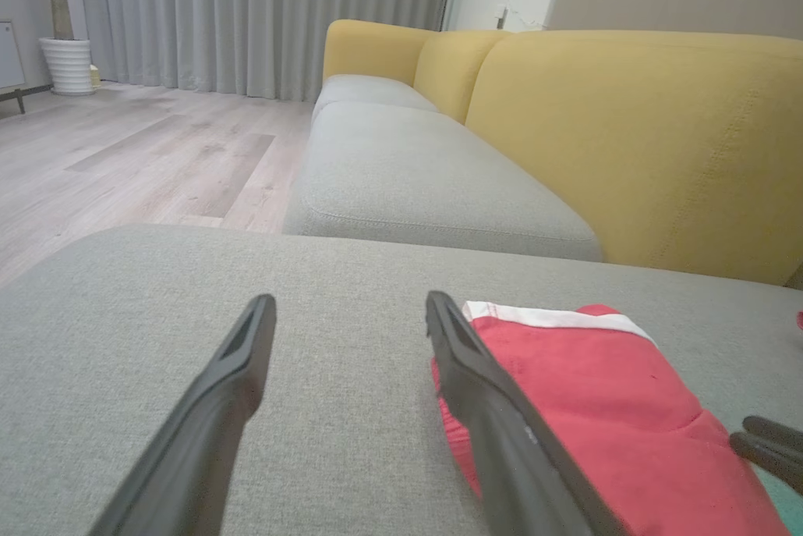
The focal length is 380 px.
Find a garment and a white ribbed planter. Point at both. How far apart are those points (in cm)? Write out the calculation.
Garment: at (637, 431), depth ≈ 18.2 cm
White ribbed planter: at (65, 53), depth ≈ 260.1 cm
Offset across the image ≈ 268.5 cm
Depth offset = 260.1 − 18.2 = 241.9 cm
Total distance = √(offset across the image² + depth offset²) = √(268.5² + 241.9²) = 361.4 cm
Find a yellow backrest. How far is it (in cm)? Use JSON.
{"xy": [675, 127], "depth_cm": 58.4}
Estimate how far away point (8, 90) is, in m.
2.006
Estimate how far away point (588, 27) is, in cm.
130.0
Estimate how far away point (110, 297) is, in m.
0.319
